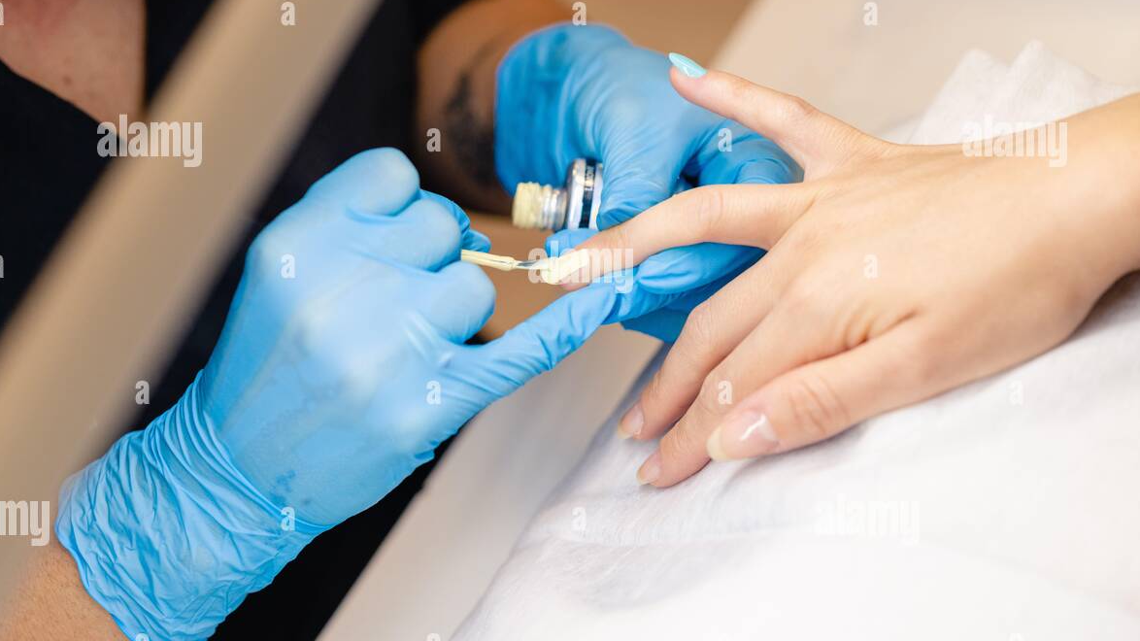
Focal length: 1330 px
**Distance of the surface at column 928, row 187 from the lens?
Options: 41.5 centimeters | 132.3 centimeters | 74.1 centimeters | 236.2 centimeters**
41.5 centimeters

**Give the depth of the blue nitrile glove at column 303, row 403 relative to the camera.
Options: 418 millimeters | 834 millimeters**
418 millimeters

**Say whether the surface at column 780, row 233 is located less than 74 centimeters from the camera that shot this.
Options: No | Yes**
Yes

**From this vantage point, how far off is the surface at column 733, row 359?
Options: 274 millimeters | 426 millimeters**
426 millimeters

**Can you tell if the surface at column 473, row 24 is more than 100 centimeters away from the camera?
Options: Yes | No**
No

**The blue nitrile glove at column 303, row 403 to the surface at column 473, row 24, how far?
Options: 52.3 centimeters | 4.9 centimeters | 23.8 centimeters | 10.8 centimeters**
23.8 centimeters

